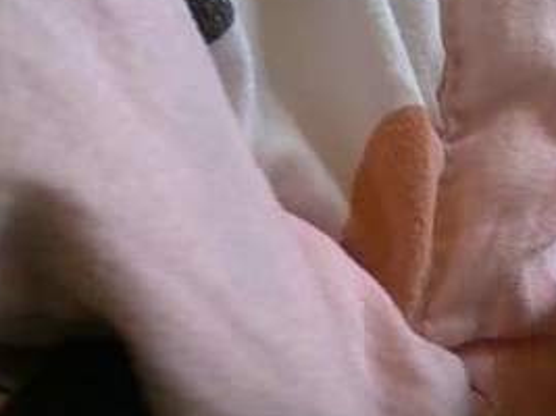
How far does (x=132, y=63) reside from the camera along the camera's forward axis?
0.069 metres

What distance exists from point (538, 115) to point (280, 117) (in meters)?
0.036

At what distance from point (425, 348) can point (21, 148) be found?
0.052 m

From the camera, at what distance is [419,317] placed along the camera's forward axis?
0.098 meters

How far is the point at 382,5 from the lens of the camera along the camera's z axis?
4.17 inches

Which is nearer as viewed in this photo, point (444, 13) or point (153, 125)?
point (153, 125)

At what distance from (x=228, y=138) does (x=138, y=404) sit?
0.029 m

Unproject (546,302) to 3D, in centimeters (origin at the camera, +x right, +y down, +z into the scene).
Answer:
(3.4, 1.2, 10.3)

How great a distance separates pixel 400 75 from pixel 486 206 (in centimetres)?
2.0

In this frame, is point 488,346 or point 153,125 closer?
point 153,125

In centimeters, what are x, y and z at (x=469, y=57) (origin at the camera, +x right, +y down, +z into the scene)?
(2.5, -2.0, 10.9)

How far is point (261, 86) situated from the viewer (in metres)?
0.099

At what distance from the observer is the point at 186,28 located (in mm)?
82

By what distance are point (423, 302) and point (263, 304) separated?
31 mm

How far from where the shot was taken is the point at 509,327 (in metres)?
0.101

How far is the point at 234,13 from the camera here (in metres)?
0.098

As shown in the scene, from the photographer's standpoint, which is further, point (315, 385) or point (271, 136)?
point (271, 136)

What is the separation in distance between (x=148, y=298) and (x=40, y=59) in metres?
0.019

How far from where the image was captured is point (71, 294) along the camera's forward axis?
6.3 centimetres

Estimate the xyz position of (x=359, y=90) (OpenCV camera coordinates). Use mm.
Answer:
(10, -14, 103)

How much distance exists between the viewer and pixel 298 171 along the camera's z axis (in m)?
0.098
